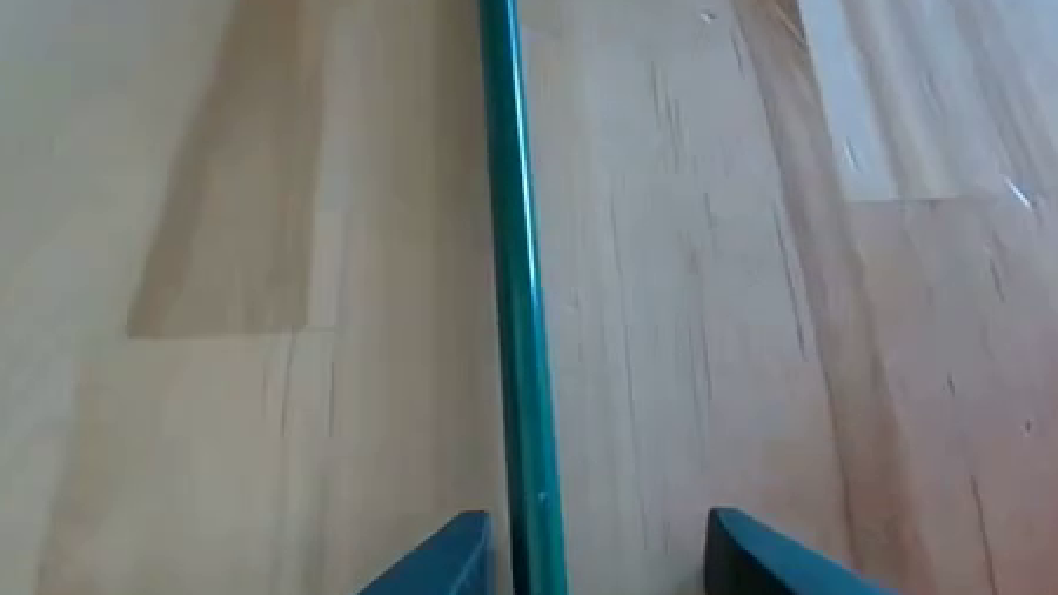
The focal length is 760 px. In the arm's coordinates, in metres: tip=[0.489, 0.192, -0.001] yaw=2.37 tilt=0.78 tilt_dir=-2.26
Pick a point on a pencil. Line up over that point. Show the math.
Pencil: pixel (539, 572)
Where the gripper would land: (611, 539)
Error right in the picture ≈ -0.010 m
Error up in the picture ≈ -0.006 m
Picture right, in the arm's axes = (cos(yaw), sin(yaw)) = (cos(2.37), sin(2.37)) = (-0.717, 0.697)
Picture up, in the arm's axes = (-sin(yaw), cos(yaw)) = (-0.697, -0.717)
Move = error right × picture right + error up × picture up = -0.010 × (-0.717, 0.697) + (-0.006) × (-0.697, -0.717) = (0.011, -0.003) m
Target = tip + move = (0.489, 0.192) + (0.011, -0.003) = (0.500, 0.189) m
Distance to move = √(0.011² + (-0.003)²) = 0.011 m
Lined up before moving (within 0.02 m)? 0.011 < 0.02, so yes
